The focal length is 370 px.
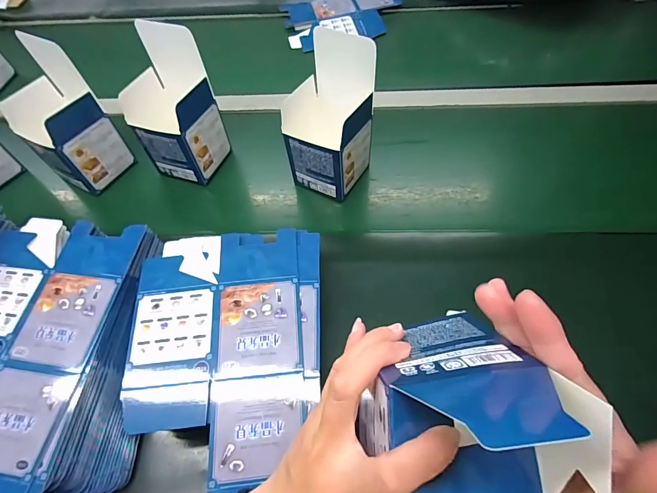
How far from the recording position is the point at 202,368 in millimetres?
339

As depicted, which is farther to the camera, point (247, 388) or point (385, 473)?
point (247, 388)

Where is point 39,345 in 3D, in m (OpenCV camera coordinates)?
(-0.262, 0.090, 0.347)

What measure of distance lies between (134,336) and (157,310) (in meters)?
0.029

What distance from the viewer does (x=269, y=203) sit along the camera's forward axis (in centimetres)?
52.1

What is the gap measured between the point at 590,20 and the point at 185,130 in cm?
79.7

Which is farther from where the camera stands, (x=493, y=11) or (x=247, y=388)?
(x=493, y=11)

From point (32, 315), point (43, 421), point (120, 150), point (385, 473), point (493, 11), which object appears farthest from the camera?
point (493, 11)

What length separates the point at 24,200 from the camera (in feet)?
1.866

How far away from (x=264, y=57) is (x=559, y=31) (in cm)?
59.6

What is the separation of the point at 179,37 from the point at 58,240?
0.871 ft

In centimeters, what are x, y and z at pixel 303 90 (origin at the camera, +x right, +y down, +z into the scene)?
(-2.9, -18.7, 44.0)

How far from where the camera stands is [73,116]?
469 mm

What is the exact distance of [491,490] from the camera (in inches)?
7.65

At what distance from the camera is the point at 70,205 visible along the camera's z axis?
0.622 meters

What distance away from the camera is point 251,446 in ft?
1.015

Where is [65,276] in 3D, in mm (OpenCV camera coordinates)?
(-259, 30, 375)

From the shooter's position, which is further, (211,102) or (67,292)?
(211,102)

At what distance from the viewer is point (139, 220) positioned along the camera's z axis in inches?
22.52

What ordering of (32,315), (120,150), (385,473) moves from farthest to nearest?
(120,150) > (32,315) > (385,473)

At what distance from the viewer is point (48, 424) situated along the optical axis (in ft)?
1.031

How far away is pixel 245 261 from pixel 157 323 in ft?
0.327

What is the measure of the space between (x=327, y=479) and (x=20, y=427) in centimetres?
28.2
